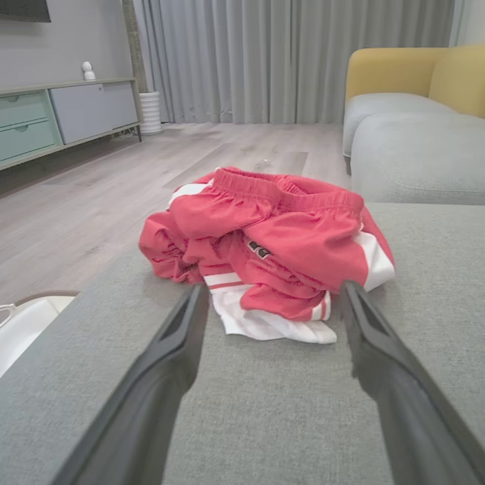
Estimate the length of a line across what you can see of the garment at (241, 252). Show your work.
Actual size ≈ 22.8 cm
Edges: (140, 240), (393, 272)
Size in the image = sqrt((393 - 140)^2 + (272 - 240)^2) = 255 px
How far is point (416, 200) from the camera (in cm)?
70.2
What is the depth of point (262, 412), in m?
0.217
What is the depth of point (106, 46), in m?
2.898
